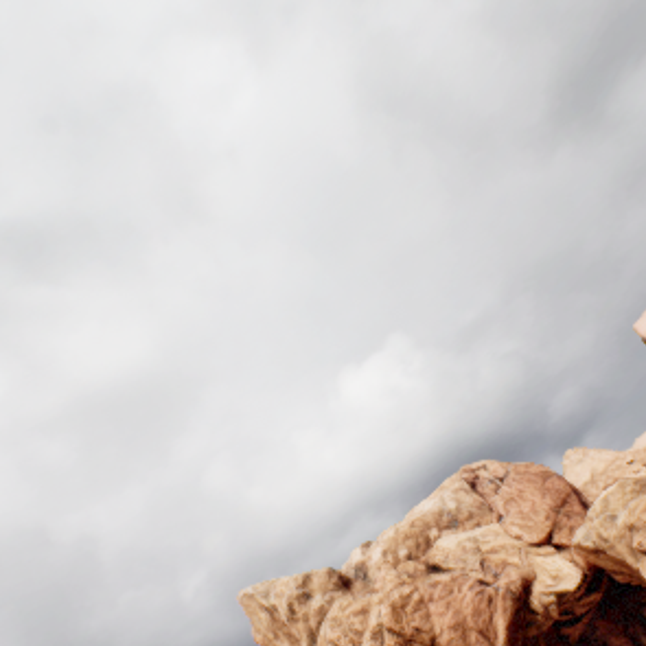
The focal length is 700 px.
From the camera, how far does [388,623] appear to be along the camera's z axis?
7273 centimetres

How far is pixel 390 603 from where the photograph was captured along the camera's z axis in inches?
2921

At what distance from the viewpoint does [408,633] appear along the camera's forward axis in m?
72.6

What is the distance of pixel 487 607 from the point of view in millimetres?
74298

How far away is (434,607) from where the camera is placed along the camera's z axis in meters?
74.8

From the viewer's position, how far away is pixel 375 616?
76388 millimetres
